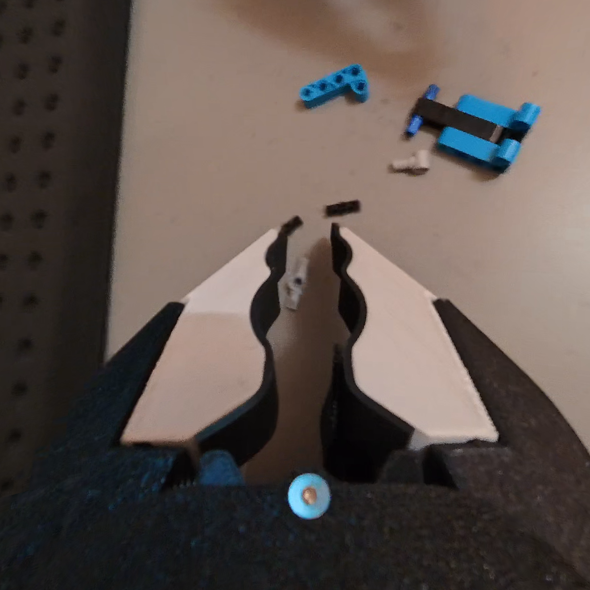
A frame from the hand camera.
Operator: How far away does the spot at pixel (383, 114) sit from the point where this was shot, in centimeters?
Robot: 16.1 centimeters.
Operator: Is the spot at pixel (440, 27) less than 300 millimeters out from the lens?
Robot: Yes.
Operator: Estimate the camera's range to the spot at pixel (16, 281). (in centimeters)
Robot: 19.3 centimeters.
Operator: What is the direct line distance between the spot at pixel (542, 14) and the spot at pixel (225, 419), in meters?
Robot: 0.202 meters.
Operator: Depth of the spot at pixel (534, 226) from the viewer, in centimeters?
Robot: 14.1 centimeters.
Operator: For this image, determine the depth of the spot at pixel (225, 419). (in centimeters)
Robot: 6.9 centimeters.
